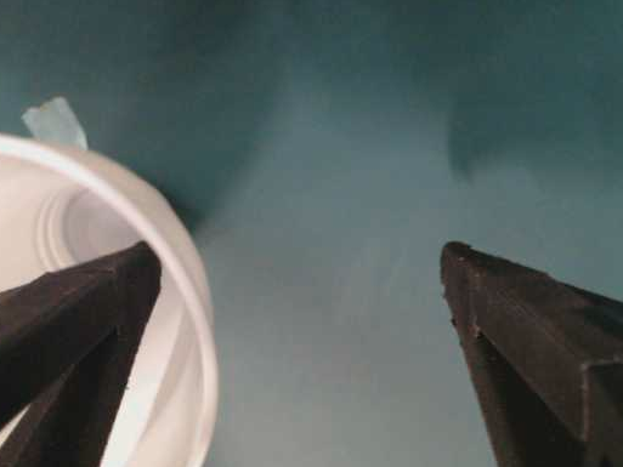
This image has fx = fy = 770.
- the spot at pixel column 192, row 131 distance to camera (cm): 18.1
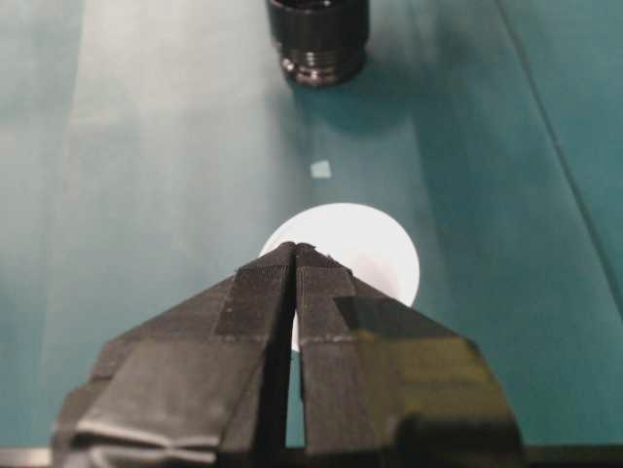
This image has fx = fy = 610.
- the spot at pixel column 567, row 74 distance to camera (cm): 41.0
